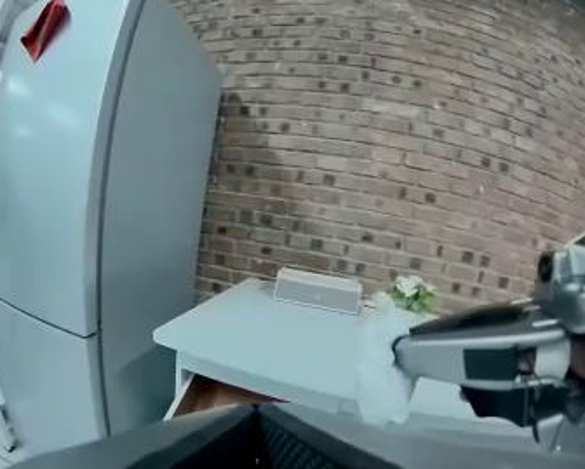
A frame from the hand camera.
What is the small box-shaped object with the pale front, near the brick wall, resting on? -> It is resting on the white table.
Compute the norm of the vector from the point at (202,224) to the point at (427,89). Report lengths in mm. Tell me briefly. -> A string stretched from the point at (202,224) to the point at (427,89) would measure 966 mm.
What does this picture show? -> A robotic gripper holds something white and soft-looking over a white table with an open drawer, in a room with a brick wall and a tall fridge.
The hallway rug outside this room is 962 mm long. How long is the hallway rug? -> 962 mm
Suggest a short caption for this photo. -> Robot gripper at work by a brick wall
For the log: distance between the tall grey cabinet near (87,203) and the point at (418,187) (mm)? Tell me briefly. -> Between the tall grey cabinet near (87,203) and the point at (418,187), the distance is 943 mm.
